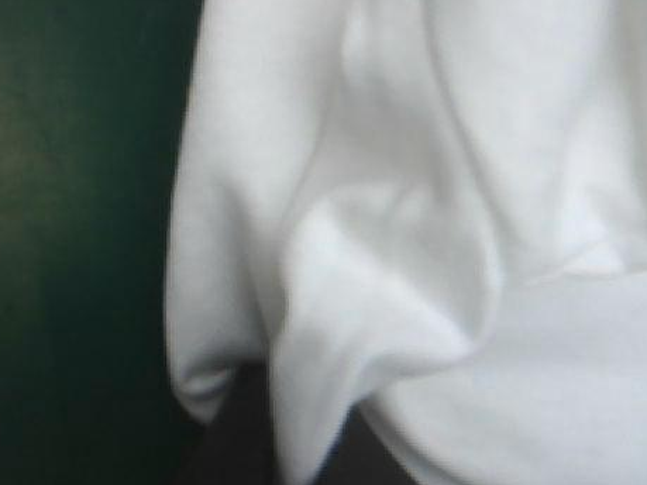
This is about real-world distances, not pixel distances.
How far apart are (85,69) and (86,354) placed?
0.046 meters

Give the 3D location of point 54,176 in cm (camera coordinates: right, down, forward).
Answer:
(-4.0, -1.0, 10.2)

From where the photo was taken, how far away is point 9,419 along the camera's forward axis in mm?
113

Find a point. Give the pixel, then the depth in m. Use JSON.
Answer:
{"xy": [300, 437], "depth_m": 0.094}

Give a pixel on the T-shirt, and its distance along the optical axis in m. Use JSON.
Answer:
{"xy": [477, 207], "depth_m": 0.120}

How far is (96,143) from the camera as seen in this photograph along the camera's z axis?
0.100 m

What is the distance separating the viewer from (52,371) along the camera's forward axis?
0.112 m

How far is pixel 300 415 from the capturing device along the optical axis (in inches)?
3.84

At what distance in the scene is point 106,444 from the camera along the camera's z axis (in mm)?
117

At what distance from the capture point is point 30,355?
0.111 m

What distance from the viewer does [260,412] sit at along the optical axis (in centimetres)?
9.7

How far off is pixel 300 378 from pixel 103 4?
0.201 ft

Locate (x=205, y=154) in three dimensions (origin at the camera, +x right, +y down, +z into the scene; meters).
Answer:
(-0.018, -0.013, 0.105)

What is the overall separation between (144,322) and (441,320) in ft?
0.159

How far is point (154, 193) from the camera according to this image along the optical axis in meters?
0.105

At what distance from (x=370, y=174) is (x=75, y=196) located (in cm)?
4.7
